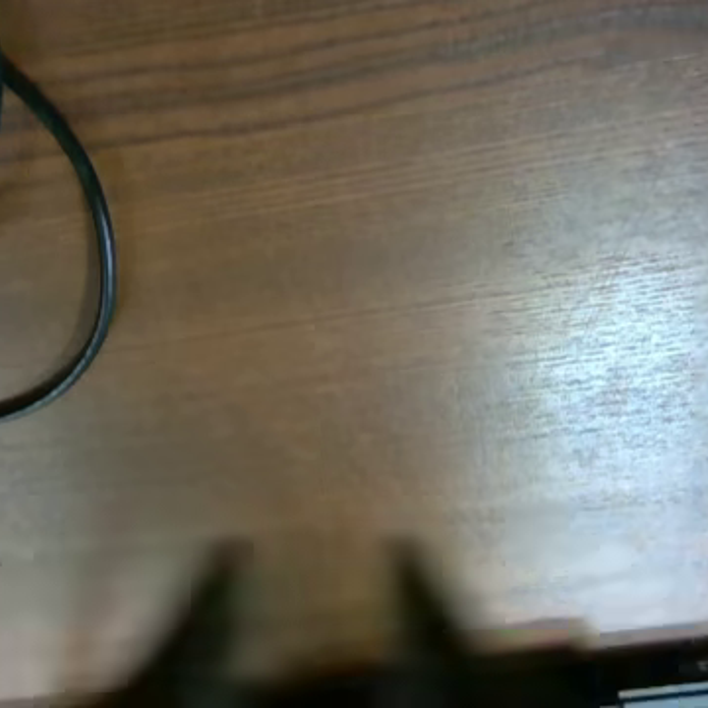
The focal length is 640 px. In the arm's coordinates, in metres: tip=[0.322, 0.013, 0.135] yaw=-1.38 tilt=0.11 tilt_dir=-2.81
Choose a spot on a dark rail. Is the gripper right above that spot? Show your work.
Dark rail: pixel (693, 659)
Spot straight below the gripper: (307, 232)
Error right in the picture ≈ 0.218 m
Error up in the picture ≈ -0.251 m
Picture right, in the arm's axes = (cos(yaw), sin(yaw)) = (cos(-1.38), sin(-1.38)) = (0.190, -0.982)
Picture up, in the arm's axes = (-sin(yaw), cos(yaw)) = (0.982, 0.190)
Move = error right · picture right + error up · picture up = 0.218 · (0.190, -0.982) + (-0.251) · (0.982, 0.190) = (-0.205, -0.262) m
New position = tip + move = (0.322, 0.013) + (-0.205, -0.262) = (0.117, -0.249) m
Length of the move = √((-0.205)² + (-0.262)²) = 0.333 m
Lined up (within 0.02 m)? 0.333 ≥ 0.02, so no
